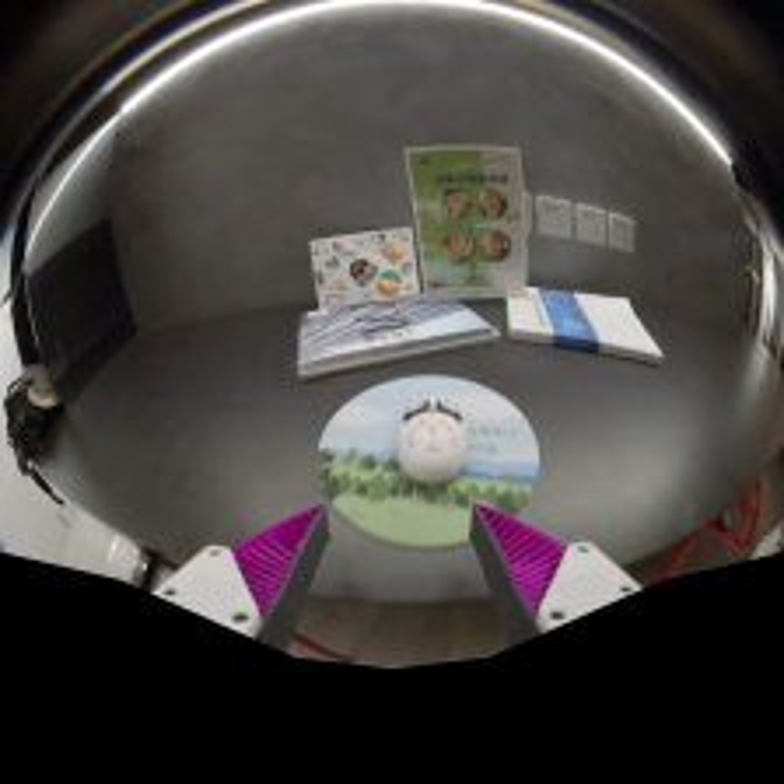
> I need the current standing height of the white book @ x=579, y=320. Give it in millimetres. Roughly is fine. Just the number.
31
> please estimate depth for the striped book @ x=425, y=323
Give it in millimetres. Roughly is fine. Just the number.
496
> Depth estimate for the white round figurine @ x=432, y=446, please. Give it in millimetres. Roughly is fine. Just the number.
253
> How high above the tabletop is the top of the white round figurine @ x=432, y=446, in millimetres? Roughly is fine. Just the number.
37
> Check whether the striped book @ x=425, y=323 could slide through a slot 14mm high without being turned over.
no
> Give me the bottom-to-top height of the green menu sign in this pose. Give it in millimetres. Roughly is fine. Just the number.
309
